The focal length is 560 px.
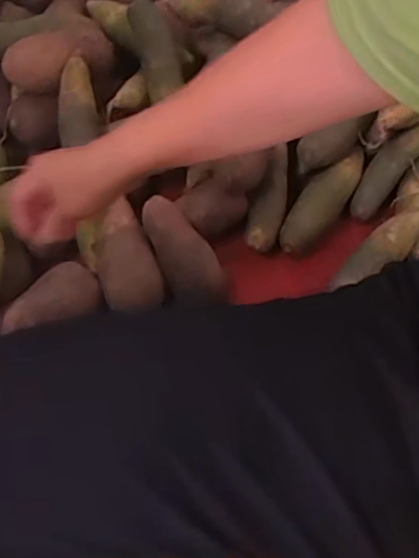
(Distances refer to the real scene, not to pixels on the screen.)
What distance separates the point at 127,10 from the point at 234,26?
0.594ft

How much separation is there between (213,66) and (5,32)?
1.764 ft

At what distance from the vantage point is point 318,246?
0.793m

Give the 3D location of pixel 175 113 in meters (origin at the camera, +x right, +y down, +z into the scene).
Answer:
(-0.024, -0.115, 0.388)

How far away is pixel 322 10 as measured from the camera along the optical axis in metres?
0.334

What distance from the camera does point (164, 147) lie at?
40.1 cm

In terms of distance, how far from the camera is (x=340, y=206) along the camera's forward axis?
2.618ft

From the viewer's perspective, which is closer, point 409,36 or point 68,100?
point 409,36

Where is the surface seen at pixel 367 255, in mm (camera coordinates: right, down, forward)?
(201, -31, 740)

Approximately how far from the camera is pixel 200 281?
74.3 centimetres

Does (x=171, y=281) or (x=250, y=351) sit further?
(x=171, y=281)

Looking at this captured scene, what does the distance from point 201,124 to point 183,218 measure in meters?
0.349

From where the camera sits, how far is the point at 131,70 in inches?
34.68

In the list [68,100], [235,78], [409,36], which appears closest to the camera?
[409,36]

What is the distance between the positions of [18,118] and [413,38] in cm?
63.2

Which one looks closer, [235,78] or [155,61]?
[235,78]

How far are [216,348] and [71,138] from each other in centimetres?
51.3

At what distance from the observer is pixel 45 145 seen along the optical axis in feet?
2.631

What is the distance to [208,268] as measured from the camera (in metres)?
0.746

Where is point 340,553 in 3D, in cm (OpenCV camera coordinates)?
(6.7, 14.2, 30.4)

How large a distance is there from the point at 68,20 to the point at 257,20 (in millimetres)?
283

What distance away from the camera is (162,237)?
726 mm

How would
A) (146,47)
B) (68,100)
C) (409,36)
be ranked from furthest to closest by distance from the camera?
(146,47) → (68,100) → (409,36)
